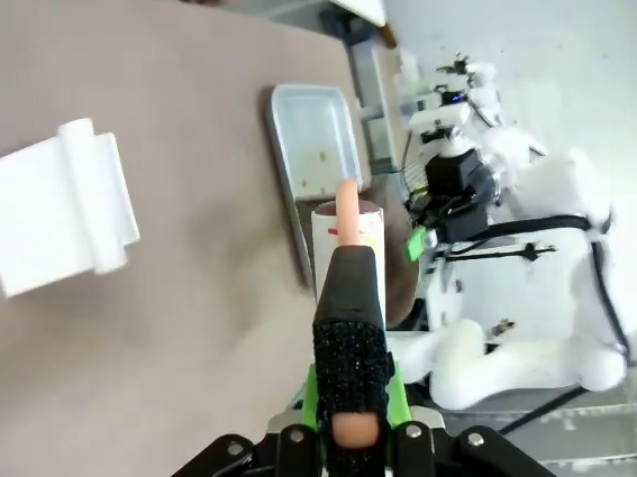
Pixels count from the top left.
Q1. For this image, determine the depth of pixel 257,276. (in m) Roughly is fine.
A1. About 0.56 m

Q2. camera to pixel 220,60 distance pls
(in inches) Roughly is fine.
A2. About 20 in

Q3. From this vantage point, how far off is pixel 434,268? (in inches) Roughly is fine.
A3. About 89 in

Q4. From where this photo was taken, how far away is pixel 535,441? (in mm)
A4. About 2809 mm

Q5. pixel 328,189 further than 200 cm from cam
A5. No

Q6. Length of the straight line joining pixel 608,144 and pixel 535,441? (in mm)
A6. About 2604 mm

